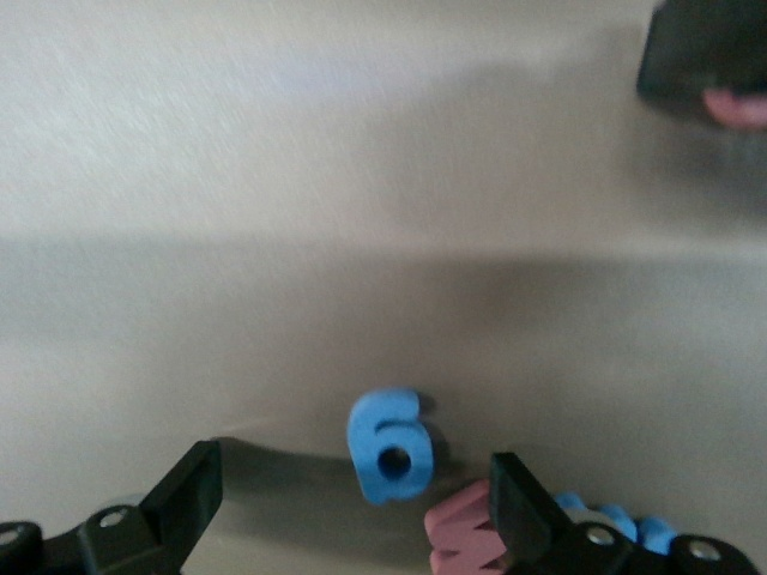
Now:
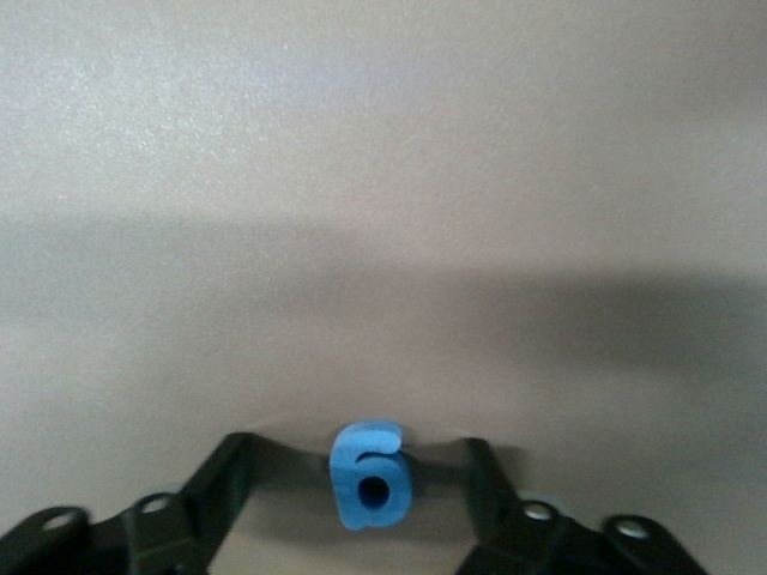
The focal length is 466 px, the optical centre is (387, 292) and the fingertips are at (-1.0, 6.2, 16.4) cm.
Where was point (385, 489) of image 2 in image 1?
[406, 459]
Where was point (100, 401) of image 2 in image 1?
[93, 413]
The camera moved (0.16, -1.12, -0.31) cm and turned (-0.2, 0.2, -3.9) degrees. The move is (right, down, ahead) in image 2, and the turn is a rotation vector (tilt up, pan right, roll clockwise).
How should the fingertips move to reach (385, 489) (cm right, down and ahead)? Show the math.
In image 1: (406, 459)
Lens distortion: small
Corrected for the turn = (406, 459) rotated by (0.2, -0.2, 3.9) degrees = (393, 458)
Shift in y = 458 - 489 = -31 px
Pixels from centre = 458 - 292 = 166 px
Depth = (focal length * move down - pixels from centre * move ahead) / shift = (466 * (-1.12) - 166 * (-0.31)) / (-31) = (-521.92 - (-51.46)) / (-31) = -470.46 / (-31) = 15.2 cm
Right of the camera = (x - centre x) * depth / focal length = (385 - 387) * 15.2 / 466 = -0.1 cm
Down from the camera = (y - centre y) * depth / focal length = (489 - 292) * 15.2 / 466 = 6.4 cm
From the fingertips = (right, down, depth) - fingertips = (-0.1, 6.4, 15.2) - (-1.0, 6.2, 16.4) = (0.9, 0.2, -1.2) cm
Would the fingertips close on that exact spot? yes
